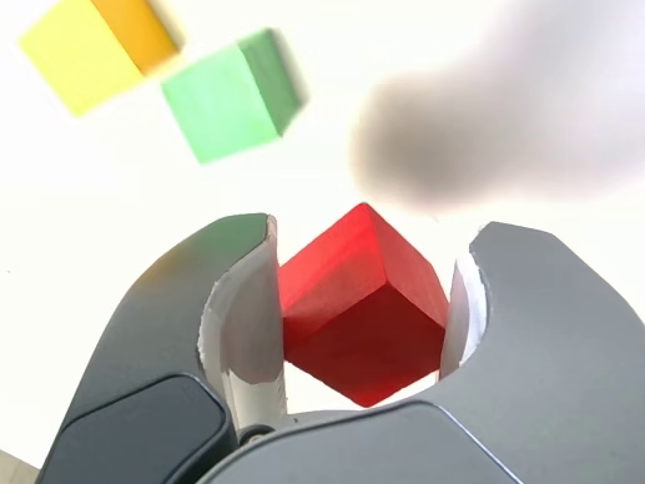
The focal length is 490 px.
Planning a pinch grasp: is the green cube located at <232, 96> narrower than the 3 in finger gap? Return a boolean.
true
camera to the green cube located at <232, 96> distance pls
approx. 186 mm
